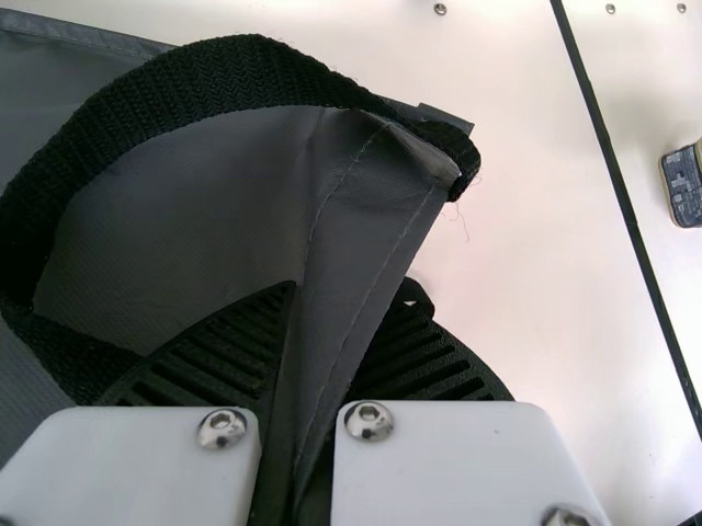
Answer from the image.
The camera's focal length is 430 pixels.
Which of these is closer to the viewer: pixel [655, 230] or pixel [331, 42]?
Pixel [331, 42]
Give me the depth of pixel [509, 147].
16.7 inches
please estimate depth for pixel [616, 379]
15.2 inches
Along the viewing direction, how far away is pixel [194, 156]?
10.0 inches
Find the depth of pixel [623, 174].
18.2 inches
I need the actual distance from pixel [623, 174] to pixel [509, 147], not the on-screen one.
5.7 inches
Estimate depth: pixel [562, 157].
17.4 inches
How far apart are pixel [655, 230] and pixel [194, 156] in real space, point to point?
18.5 inches
